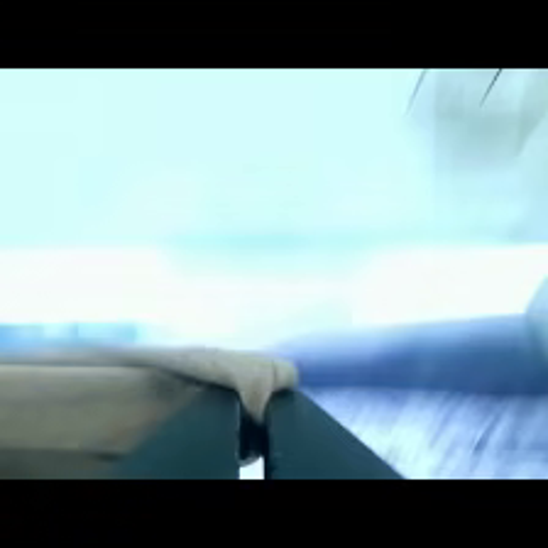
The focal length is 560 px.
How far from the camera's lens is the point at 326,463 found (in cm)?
10.3

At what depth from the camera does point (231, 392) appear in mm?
141

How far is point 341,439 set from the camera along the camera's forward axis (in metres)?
0.12

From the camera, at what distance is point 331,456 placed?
0.11 meters

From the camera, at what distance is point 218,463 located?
0.347 feet

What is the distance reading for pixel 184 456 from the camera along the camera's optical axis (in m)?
0.10

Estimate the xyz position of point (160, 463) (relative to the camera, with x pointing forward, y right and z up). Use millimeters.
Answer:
(102, -14, -29)

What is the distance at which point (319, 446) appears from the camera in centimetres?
11.0

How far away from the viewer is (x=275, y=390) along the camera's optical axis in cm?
14.3

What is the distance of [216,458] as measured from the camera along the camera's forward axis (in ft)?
0.35
